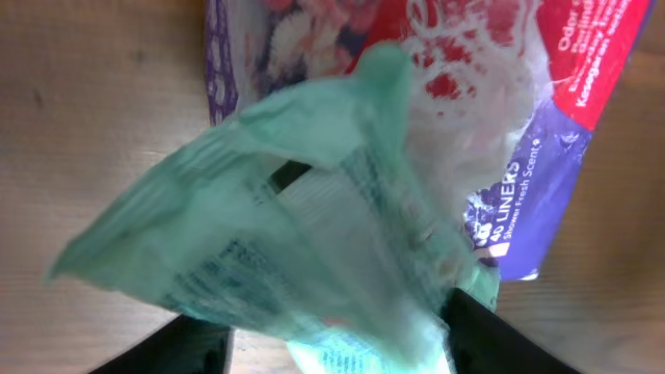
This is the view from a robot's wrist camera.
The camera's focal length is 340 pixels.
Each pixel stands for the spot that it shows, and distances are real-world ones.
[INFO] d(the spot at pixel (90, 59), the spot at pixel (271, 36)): 82 millimetres
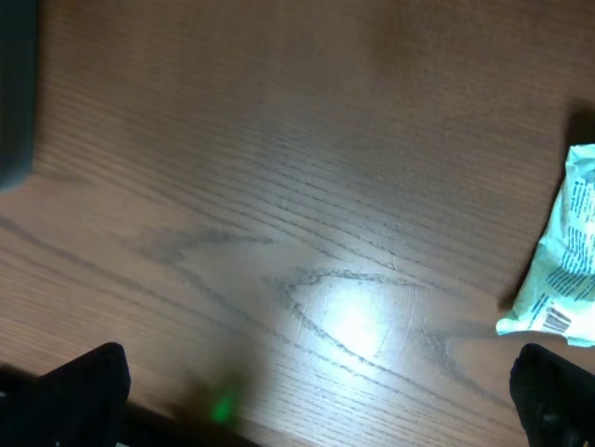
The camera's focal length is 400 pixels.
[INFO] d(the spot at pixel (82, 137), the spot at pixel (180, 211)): 88 millimetres
